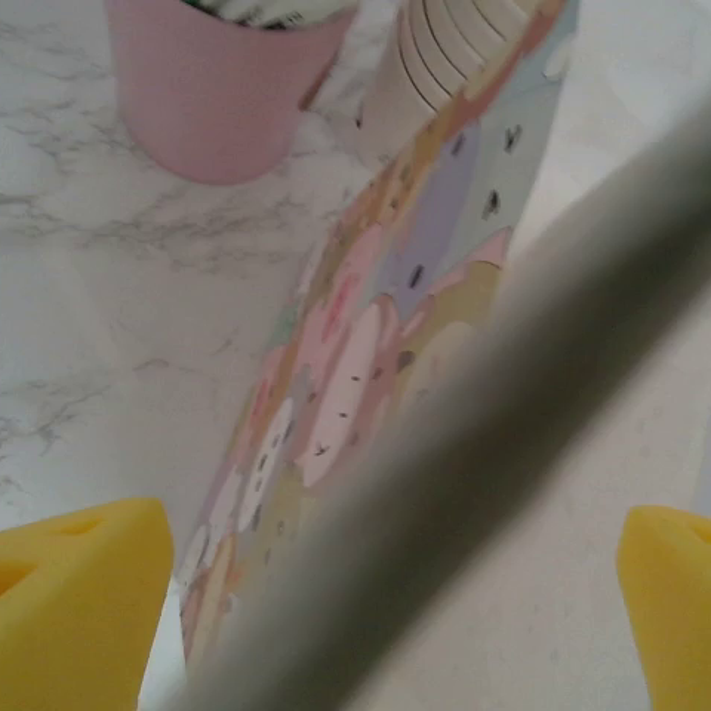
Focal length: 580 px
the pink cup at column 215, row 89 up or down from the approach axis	up
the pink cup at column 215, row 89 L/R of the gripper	left
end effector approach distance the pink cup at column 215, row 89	8 inches
